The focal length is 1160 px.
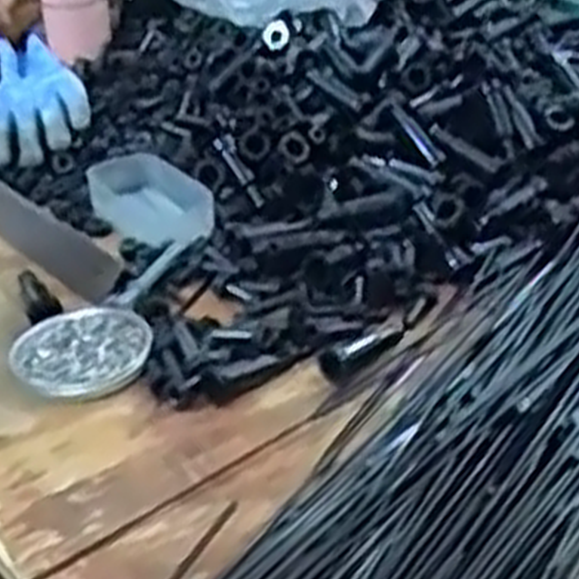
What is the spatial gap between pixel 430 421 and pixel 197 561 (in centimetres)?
14.7

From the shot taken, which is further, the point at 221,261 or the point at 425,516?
the point at 221,261

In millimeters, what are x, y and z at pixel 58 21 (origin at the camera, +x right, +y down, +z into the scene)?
(-227, -264, 1141)

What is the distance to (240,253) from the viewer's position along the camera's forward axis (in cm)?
82.9

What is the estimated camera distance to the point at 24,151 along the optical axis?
0.950m

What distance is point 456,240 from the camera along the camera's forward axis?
82.6 cm

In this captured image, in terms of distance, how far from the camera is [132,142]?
38.64 inches

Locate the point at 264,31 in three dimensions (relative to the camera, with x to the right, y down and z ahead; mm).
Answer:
(-23, -233, 1048)

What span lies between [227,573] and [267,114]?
0.423m

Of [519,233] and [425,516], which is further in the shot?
[519,233]

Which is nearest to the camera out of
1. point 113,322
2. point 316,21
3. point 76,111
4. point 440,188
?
point 113,322

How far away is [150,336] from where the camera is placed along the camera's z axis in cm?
75.0

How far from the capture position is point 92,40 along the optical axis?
3.729 ft

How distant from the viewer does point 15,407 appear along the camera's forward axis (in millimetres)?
711

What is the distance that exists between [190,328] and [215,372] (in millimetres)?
61

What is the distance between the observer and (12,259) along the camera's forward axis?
2.867 feet

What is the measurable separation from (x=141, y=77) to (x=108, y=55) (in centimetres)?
6.6

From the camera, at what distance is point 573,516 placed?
1.829ft

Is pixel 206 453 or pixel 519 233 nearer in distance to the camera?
pixel 206 453

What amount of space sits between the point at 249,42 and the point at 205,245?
0.930ft

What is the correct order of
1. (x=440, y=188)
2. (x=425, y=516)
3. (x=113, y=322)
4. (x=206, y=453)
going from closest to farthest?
(x=425, y=516)
(x=206, y=453)
(x=113, y=322)
(x=440, y=188)

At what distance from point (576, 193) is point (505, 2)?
436mm

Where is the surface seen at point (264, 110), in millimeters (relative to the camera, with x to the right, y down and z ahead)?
(-20, -140, 902)
